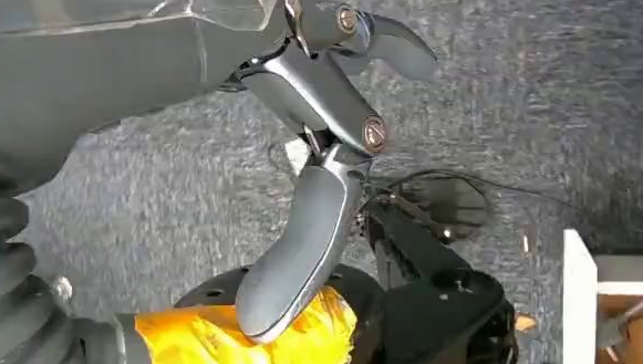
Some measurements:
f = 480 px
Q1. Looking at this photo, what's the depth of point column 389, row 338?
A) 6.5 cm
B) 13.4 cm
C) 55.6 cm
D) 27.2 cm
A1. D)

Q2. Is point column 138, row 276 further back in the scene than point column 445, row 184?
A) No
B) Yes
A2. B)

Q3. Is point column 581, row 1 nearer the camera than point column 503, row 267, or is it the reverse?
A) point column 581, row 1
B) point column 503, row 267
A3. A)

